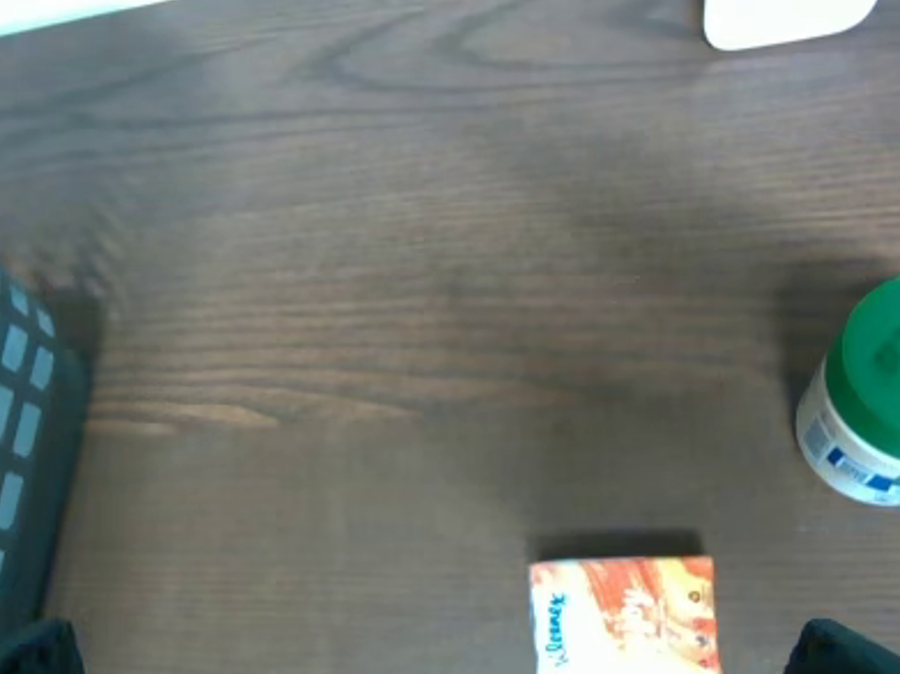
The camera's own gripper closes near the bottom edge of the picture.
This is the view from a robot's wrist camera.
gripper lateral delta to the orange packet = 0.076 m to the right.
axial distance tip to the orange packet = 0.157 m.
